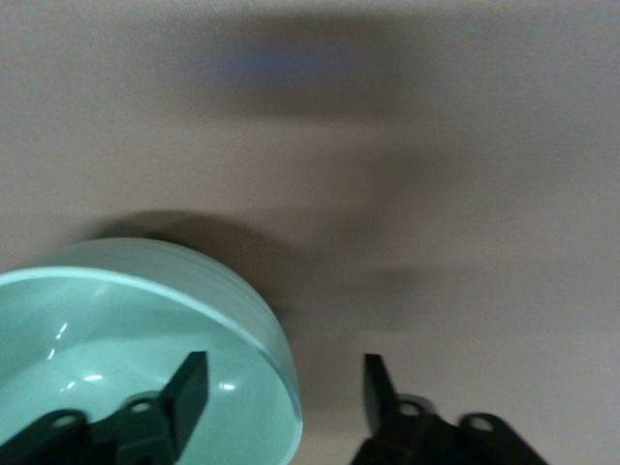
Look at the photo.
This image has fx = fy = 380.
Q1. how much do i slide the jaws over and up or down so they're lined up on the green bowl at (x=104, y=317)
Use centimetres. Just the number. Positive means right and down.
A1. [-8.6, -2.0]

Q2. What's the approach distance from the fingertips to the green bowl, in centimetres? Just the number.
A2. 1.3

